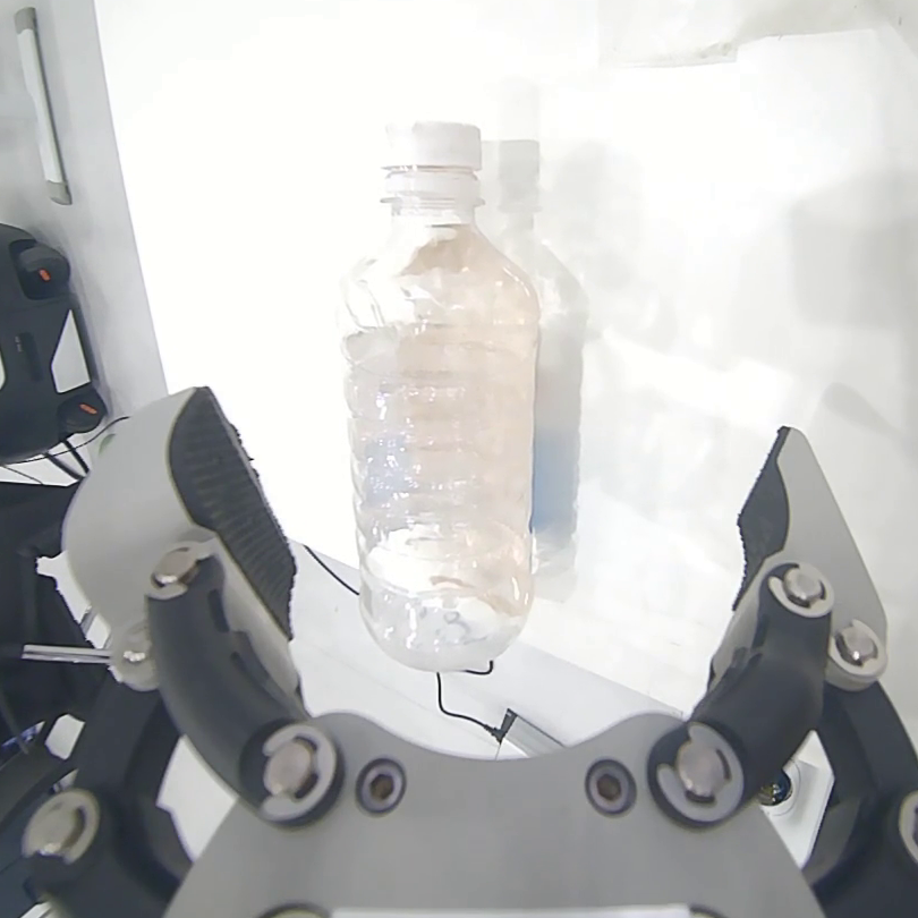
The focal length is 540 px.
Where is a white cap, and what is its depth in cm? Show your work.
Location: (424, 144)
Opposite edges: (388, 144), (480, 147)
Size in the image = √((480 - 388)² + (147 - 144)²) = 92 px
True size ≈ 2.6 cm
Distance from the camera = focal length × true size / size in the image = 540 × 2.6 / 92 = 15.3 cm
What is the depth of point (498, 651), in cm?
19.6
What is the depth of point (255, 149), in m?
0.234
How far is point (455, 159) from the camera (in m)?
0.150
